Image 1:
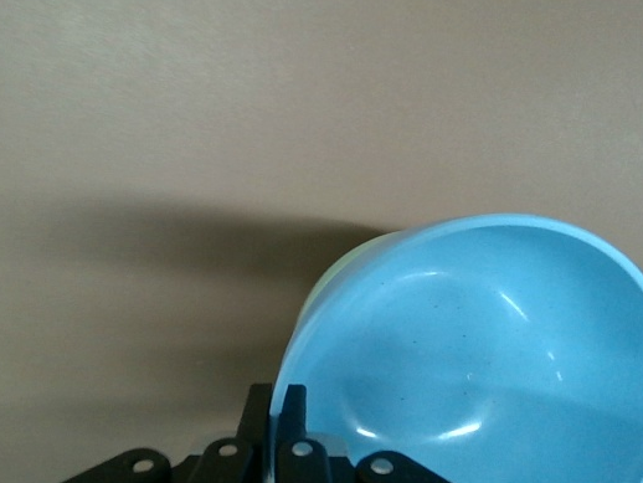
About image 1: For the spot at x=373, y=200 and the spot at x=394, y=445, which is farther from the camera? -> The spot at x=373, y=200, by depth.
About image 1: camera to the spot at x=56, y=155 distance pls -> 0.228 m or so.
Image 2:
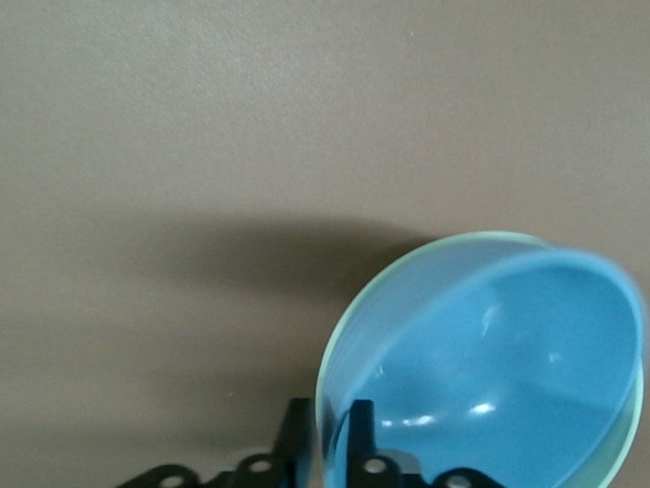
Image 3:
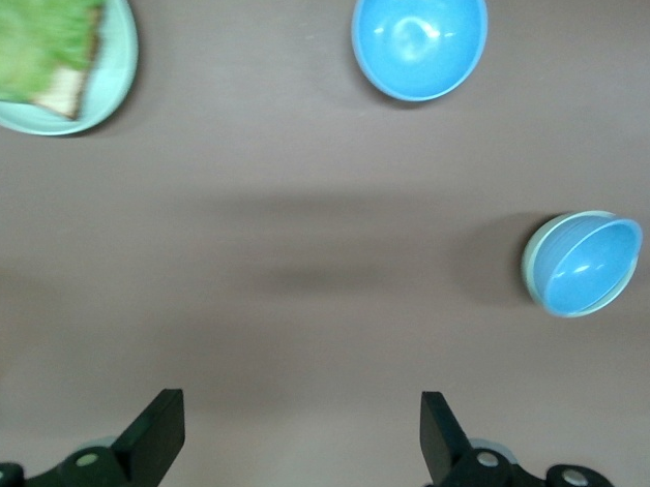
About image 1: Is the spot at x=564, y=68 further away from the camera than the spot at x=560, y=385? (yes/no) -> yes
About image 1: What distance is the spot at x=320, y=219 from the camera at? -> Depth: 0.265 m.
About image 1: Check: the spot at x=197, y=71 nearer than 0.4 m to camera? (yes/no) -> yes
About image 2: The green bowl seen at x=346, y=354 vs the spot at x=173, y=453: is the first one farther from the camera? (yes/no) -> no
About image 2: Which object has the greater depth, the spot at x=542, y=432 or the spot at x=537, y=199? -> The spot at x=537, y=199 is the more distant one.
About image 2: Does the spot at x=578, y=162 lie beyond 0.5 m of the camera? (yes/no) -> no
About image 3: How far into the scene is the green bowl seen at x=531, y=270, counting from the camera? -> Maybe 0.482 m.
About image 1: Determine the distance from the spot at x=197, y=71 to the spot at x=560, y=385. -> 0.212 m or so.
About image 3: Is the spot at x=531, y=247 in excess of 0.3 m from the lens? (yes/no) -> yes
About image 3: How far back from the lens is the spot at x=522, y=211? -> It's about 0.513 m away.
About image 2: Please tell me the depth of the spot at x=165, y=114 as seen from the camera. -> Somewhere near 0.218 m.
